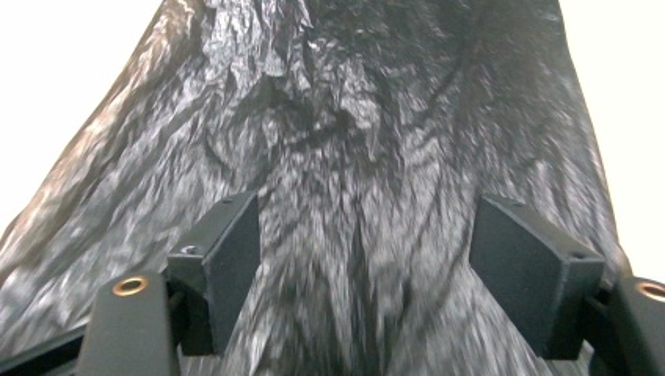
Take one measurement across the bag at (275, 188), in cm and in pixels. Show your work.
Real span ≈ 24.6 cm
Edge pixels: (39, 188), (607, 188)
Span in the image = 607 − 39 = 568 px
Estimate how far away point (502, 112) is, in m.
0.174
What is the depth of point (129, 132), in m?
0.157
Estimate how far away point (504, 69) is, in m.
0.190
